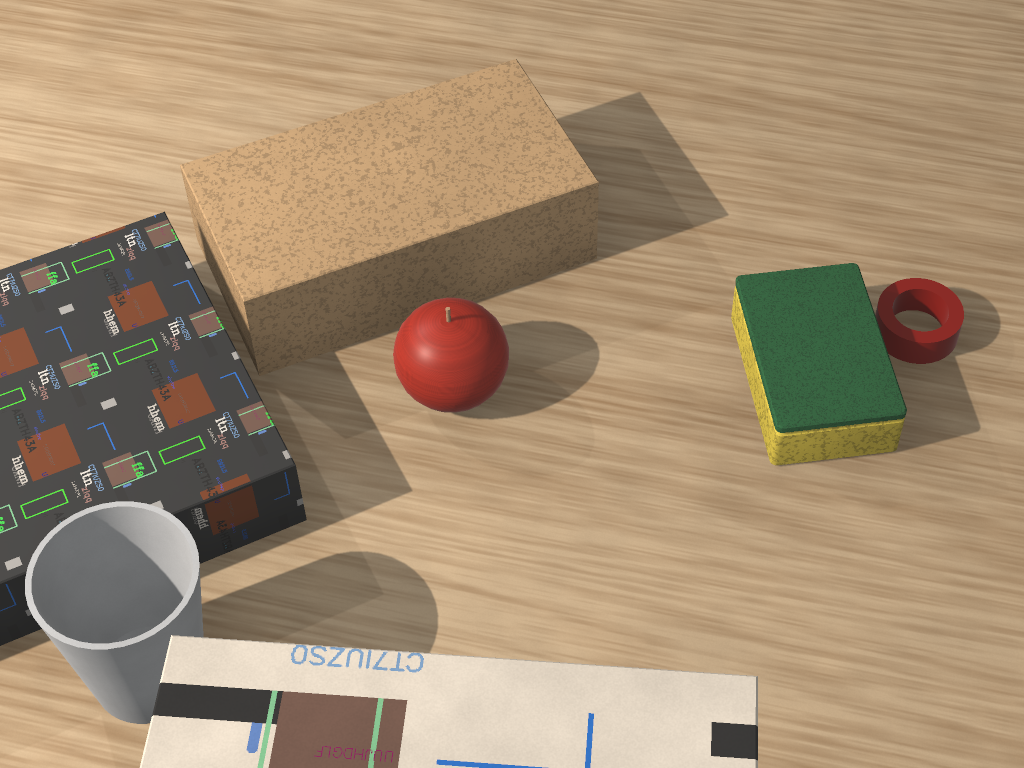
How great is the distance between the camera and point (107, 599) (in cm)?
88.8

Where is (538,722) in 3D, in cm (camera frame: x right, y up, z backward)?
(0.8, -10.7, -56.1)

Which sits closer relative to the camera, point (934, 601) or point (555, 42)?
point (934, 601)

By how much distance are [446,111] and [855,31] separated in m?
0.312

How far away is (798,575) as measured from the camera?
0.929 metres

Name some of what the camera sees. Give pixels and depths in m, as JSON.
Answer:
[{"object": "cup", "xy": [117, 599], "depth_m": 0.892}]

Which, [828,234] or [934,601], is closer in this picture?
[934,601]

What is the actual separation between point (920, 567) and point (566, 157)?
308 millimetres

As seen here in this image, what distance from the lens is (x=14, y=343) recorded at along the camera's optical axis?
0.968 metres

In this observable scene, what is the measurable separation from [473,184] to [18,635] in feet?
1.156

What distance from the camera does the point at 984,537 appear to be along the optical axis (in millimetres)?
941

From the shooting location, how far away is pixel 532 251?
1.037 m

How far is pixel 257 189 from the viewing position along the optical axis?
1017 mm

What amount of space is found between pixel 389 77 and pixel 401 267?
22.1cm

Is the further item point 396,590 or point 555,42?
point 555,42

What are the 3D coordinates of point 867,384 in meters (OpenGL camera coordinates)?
(0.193, 0.000, -0.959)

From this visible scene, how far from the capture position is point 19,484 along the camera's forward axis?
0.910 metres

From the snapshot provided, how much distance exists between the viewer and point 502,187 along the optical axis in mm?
1014
